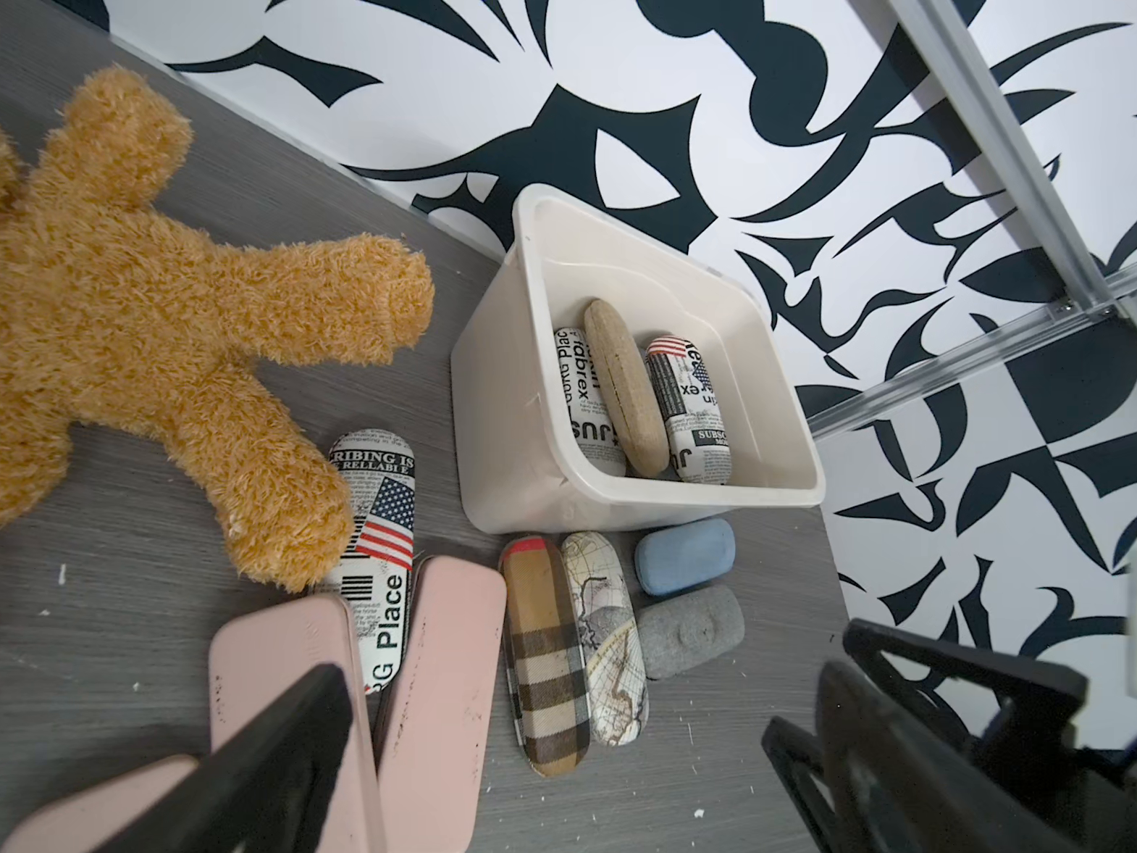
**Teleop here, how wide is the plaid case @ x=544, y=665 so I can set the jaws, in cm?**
5.8 centimeters

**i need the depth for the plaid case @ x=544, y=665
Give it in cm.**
35.8 centimeters

